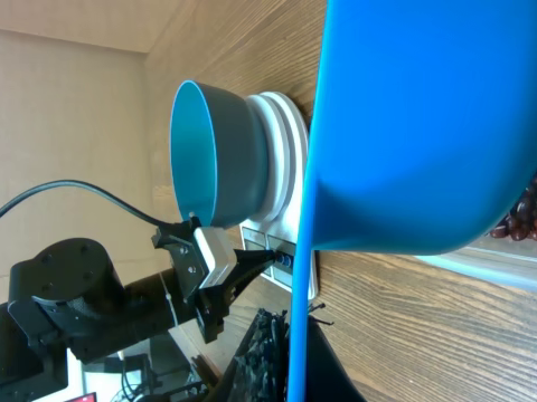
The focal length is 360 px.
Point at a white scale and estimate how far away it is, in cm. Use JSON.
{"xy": [269, 229], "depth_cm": 41.9}
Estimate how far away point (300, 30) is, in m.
0.379
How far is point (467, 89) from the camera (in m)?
0.096
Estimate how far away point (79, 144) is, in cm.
101.6
